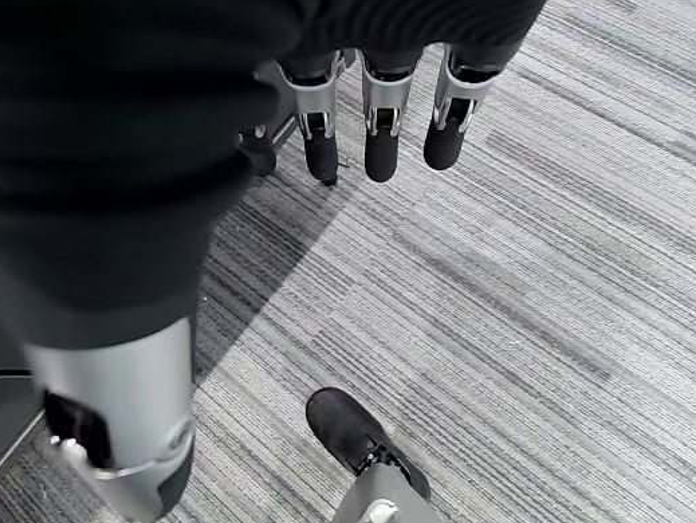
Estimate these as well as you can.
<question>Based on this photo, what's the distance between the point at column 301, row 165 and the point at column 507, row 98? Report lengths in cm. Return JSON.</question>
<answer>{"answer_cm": 31.9}</answer>
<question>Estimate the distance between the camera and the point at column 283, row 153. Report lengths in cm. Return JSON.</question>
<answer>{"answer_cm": 64.0}</answer>
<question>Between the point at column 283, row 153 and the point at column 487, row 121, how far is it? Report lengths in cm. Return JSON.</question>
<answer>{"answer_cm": 30.3}</answer>
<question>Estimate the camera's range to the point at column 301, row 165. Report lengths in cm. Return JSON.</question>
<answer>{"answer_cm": 63.0}</answer>
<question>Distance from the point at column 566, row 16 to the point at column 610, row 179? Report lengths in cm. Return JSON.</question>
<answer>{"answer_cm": 27.2}</answer>
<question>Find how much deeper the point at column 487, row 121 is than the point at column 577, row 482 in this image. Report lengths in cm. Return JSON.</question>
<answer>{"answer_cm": 13.5}</answer>
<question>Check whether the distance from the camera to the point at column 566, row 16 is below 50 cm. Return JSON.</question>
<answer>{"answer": false}</answer>
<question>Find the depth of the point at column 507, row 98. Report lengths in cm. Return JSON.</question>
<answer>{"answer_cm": 62.9}</answer>
